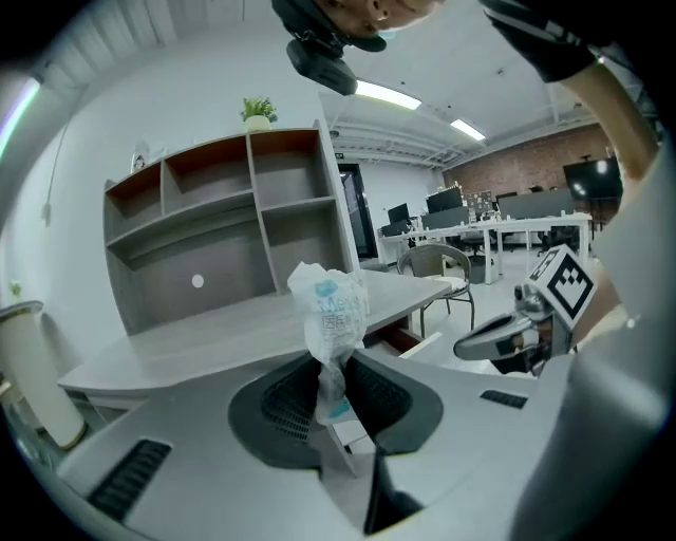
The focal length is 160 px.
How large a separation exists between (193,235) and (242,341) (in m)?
0.508

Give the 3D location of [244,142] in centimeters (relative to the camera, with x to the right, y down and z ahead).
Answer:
(-32.4, -44.9, 42.0)

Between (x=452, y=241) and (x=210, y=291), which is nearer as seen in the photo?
(x=210, y=291)

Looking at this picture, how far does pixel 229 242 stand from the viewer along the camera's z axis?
20.52 inches

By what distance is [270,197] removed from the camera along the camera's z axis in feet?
1.828

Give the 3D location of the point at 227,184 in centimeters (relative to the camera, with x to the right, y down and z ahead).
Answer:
(-41.9, -32.9, 49.4)

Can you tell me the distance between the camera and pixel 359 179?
378.8 centimetres

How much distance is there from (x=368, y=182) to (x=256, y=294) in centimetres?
420.7

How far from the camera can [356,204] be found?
4.162 metres

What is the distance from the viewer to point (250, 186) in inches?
20.72

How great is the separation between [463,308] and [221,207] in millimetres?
2035

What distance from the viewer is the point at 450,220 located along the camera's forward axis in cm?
203.1

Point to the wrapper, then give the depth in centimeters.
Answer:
[331,306], 8.9 centimeters

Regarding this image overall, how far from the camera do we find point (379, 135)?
2.796 m

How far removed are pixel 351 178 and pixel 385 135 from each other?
1.462 metres

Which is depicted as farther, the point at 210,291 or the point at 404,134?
the point at 404,134

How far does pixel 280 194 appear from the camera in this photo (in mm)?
569

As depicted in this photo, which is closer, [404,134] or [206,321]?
[206,321]
